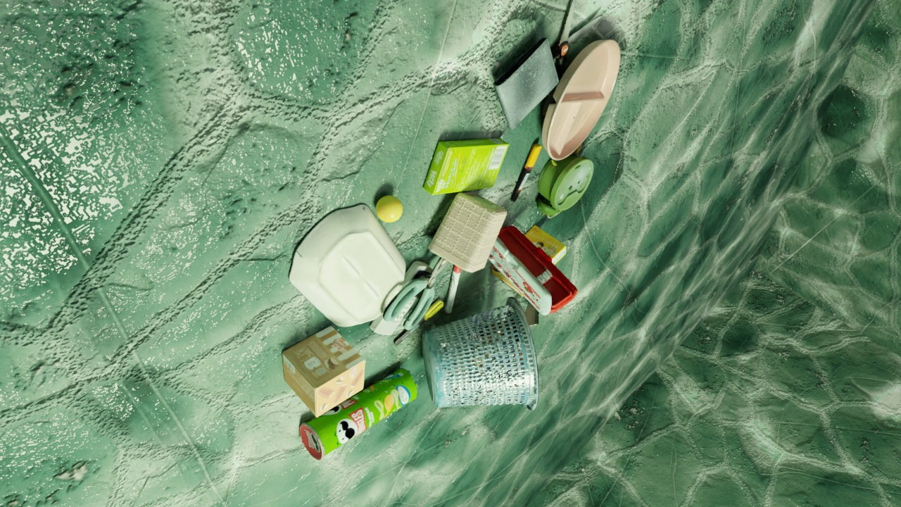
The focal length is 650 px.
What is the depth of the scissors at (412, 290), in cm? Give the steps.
Opposite edges: (442, 258), (392, 322)
Physical size across the line of sight ≈ 14.4 cm
Apparent size = sqrt((442 - 392)^2 + (322 - 258)^2) = 81 px
Depth = focal length * physical size / apparent size = 650 * 14.4 / 81 = 115.6 cm
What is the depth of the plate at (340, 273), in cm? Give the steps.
Opposite edges: (305, 235), (382, 313)
Physical size across the line of sight ≈ 17.0 cm
Apparent size = sqrt((382 - 305)^2 + (313 - 235)^2) = 110 px
Depth = focal length * physical size / apparent size = 650 * 17.0 / 110 = 100.5 cm
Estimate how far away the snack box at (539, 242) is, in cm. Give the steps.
Opposite edges: (552, 236), (505, 284)
Physical size across the line of sight ≈ 14.0 cm
Apparent size = sqrt((552 - 505)^2 + (284 - 236)^2) = 67 px
Depth = focal length * physical size / apparent size = 650 * 14.0 / 67 = 135.8 cm
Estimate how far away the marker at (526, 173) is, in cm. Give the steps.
Opposite edges: (538, 142), (512, 201)
Physical size across the line of sight ≈ 12.1 cm
Apparent size = sqrt((538 - 512)^2 + (201 - 142)^2) = 64 px
Depth = focal length * physical size / apparent size = 650 * 12.1 / 64 = 122.9 cm
